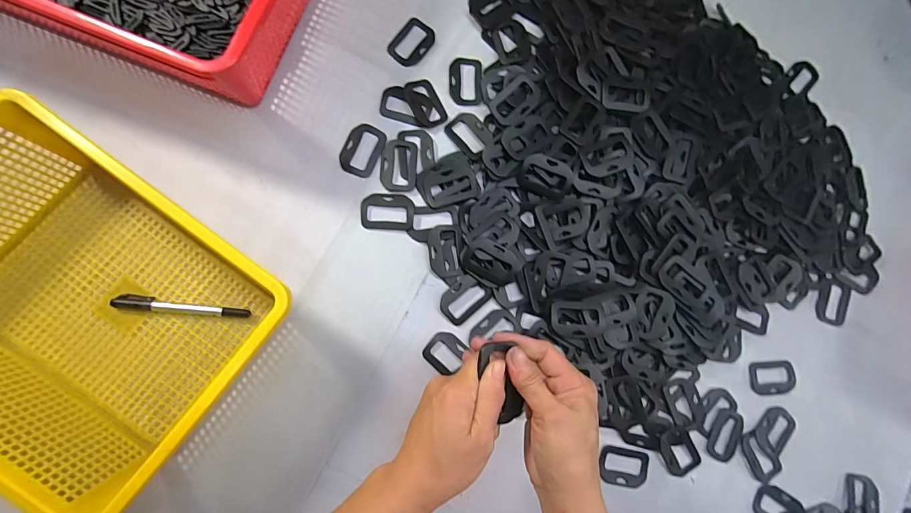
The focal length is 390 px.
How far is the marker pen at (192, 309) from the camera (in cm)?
41.1
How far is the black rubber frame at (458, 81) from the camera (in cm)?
49.4
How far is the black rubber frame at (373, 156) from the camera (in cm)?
46.7
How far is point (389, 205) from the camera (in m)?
0.457
